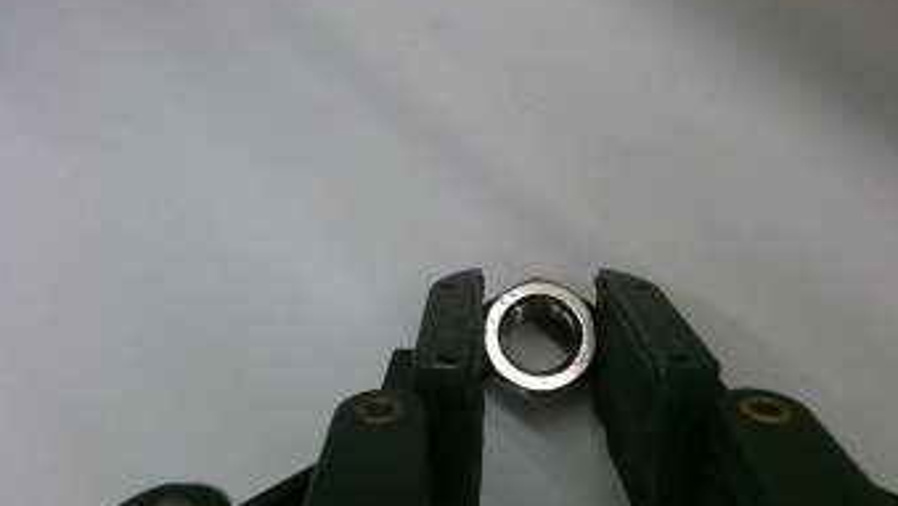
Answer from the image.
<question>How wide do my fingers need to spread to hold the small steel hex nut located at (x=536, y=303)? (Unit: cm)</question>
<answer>1.8cm, roughly.</answer>
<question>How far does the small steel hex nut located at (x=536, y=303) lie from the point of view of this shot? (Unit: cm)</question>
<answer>I'd estimate 9.6cm.</answer>
